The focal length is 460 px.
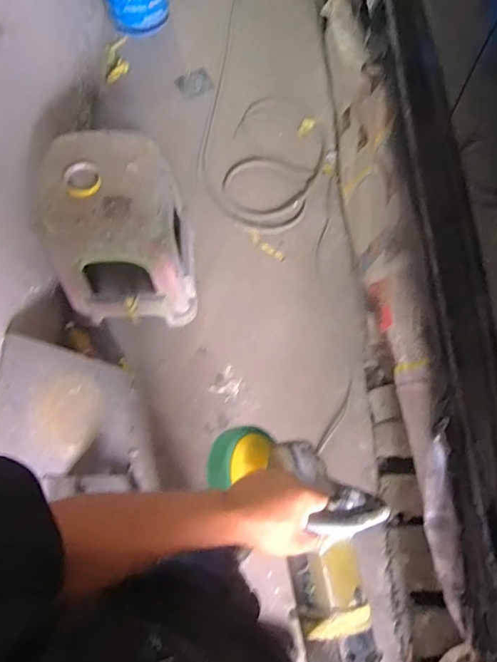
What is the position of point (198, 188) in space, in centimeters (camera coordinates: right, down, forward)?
(-18.7, -53.5, 171.9)

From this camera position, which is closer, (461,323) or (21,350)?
(461,323)

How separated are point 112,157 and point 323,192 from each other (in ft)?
2.84

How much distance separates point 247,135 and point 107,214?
3.066 ft

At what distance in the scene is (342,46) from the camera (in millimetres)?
1630

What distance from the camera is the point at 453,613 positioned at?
41.35 inches

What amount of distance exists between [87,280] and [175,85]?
111.9 cm

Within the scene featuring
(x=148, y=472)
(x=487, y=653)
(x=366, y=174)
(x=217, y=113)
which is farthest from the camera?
(x=217, y=113)

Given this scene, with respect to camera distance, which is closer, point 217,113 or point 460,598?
point 460,598

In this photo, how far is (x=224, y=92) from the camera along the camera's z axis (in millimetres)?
1889

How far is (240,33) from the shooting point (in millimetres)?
1986

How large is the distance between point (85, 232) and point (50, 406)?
0.43 metres

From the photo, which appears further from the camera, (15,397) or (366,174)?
(366,174)

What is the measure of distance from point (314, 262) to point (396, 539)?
3.040 feet

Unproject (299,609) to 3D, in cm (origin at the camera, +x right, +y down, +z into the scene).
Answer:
(6.1, 33.4, 54.7)

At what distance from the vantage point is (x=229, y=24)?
1994mm

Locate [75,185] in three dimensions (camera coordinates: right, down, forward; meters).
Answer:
(-0.403, -0.339, 1.066)

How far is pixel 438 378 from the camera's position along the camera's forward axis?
1.08 m

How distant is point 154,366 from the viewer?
4.804 feet

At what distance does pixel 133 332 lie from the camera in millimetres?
1469

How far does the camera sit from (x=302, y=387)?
1473 mm

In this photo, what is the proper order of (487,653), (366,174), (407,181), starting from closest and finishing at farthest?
(487,653), (407,181), (366,174)

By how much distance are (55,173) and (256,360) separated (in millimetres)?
788
